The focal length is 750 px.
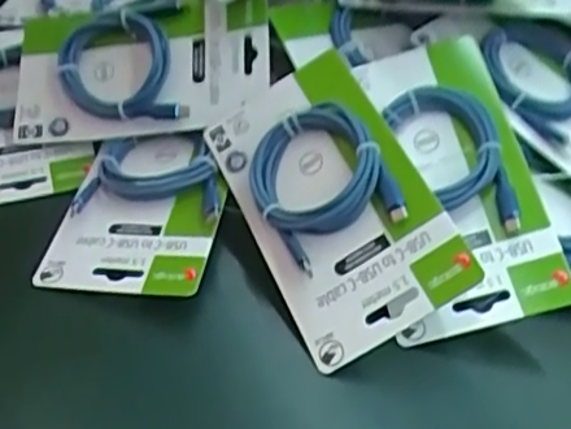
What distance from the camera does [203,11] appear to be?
506mm

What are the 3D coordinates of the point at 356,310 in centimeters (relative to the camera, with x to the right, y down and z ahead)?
(3.8, 5.1, 40.2)

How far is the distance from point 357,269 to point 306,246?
0.100ft

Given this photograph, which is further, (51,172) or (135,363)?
(51,172)

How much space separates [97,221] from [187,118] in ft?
0.290

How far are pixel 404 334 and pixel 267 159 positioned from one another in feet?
0.427

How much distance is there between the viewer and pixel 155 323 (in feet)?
1.380

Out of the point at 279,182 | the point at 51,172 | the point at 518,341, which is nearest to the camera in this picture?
the point at 518,341

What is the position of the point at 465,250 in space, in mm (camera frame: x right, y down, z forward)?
(91, 18, 386)

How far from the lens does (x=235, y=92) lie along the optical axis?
0.474 meters

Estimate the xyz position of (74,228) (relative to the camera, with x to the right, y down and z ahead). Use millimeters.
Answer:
(-129, 8, 452)

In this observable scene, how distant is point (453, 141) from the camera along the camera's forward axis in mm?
453

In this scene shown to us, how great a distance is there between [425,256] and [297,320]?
77 millimetres

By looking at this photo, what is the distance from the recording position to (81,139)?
1.638 feet

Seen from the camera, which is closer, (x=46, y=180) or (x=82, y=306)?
(x=82, y=306)

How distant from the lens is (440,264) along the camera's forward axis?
1.280 ft

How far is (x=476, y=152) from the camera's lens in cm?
44.5

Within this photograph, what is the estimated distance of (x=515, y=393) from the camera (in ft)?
1.274

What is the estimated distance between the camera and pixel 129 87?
521mm

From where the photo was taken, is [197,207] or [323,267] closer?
[323,267]

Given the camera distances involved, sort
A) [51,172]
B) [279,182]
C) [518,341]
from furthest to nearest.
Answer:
[51,172] > [279,182] > [518,341]

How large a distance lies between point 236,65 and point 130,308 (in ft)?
0.570

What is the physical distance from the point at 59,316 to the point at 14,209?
0.082 m
